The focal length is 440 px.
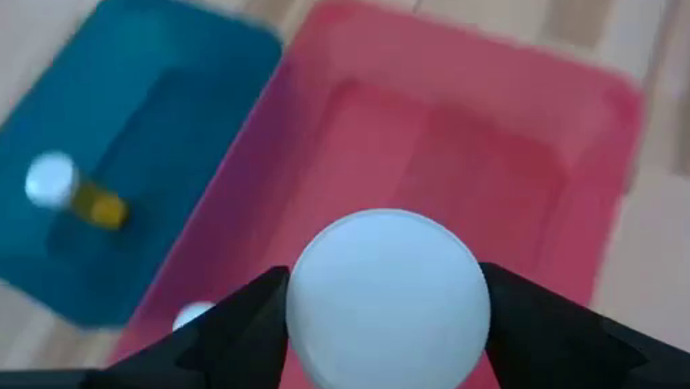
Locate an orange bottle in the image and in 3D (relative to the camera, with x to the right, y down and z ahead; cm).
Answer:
(386,308), at (0.9, 2.4, 9.4)

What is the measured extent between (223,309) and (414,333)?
0.040 metres

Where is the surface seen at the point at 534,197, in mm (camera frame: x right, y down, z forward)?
(120, 2, 280)

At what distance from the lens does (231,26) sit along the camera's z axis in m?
0.266

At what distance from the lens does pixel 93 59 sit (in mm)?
274

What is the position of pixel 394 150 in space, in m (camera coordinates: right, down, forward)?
(0.033, -0.029, 0.297)

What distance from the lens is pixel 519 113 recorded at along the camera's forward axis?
287mm

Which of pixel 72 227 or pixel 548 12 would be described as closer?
pixel 72 227

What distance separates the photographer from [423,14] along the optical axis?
336 mm

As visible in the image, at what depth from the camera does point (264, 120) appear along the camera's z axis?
246 mm

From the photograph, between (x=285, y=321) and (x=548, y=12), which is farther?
(x=548, y=12)

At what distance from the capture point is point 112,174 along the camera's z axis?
11.91 inches

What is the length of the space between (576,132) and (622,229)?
0.066m

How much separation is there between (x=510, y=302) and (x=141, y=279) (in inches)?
9.87

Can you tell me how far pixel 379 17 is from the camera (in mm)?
268

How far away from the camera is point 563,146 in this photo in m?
0.284

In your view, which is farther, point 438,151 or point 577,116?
point 438,151

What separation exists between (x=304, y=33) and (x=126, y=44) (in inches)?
5.03
